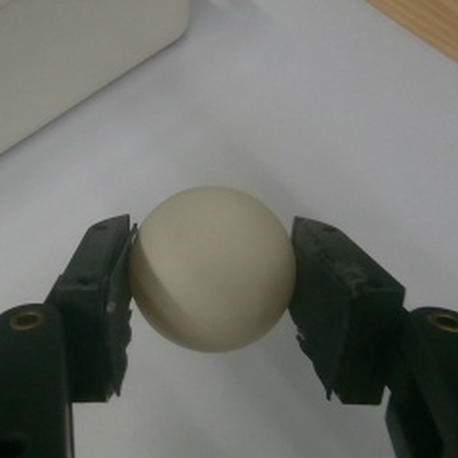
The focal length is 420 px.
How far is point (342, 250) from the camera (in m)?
0.08
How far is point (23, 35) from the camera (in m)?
0.20
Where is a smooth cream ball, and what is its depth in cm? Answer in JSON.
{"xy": [212, 262], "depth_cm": 9.0}
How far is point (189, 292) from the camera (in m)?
0.09
